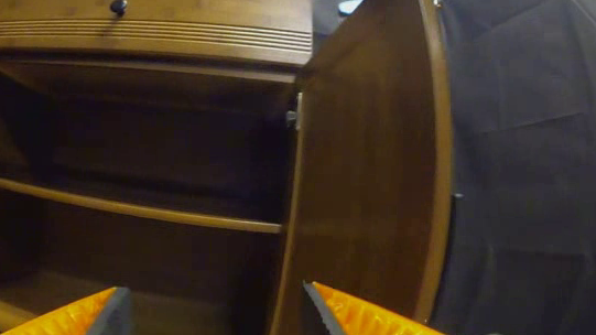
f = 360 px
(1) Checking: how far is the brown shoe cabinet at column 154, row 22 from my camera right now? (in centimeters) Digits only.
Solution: 42.0
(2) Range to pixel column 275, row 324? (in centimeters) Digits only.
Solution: 41.0
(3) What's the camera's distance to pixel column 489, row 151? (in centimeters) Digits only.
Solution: 92.4
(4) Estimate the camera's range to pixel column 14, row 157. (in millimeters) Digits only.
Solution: 540
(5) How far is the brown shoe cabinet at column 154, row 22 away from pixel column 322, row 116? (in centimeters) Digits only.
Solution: 27.8
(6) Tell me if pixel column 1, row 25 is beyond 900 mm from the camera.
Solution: No.
